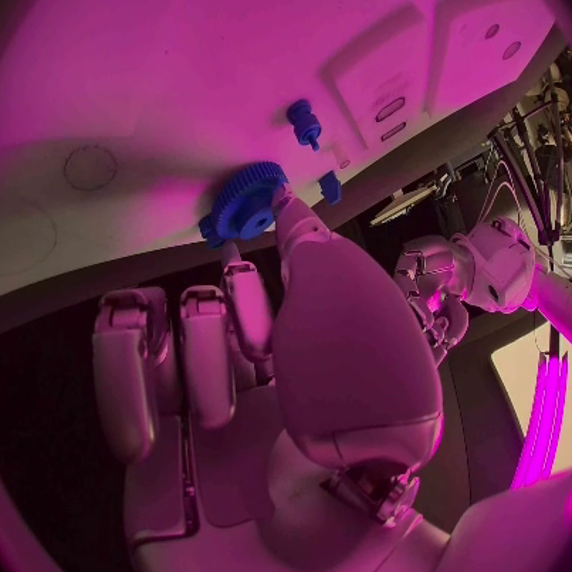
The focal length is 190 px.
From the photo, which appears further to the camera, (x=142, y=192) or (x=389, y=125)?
(x=389, y=125)

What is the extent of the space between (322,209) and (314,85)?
254mm

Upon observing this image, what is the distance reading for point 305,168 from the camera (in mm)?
151

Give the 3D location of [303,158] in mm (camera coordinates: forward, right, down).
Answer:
(133, 13, -78)

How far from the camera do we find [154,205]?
95 millimetres

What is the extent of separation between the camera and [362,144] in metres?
0.15

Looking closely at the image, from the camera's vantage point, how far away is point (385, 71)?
64 millimetres

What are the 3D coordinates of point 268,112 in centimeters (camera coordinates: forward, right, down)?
(7.9, -0.8, -6.8)

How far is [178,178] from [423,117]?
209mm

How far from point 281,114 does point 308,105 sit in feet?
0.05

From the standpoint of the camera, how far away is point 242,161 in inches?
4.12

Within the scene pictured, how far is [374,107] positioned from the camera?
0.09m

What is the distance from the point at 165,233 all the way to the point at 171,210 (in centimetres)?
2.8

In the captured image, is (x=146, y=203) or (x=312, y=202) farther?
(x=312, y=202)

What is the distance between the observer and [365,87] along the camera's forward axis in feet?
0.24

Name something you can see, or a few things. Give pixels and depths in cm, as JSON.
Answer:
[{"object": "blue peg", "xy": [303, 119], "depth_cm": 8.1}, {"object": "small blue gear", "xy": [242, 202], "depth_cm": 12.0}]

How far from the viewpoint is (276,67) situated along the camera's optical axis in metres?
0.06

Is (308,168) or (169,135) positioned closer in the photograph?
(169,135)
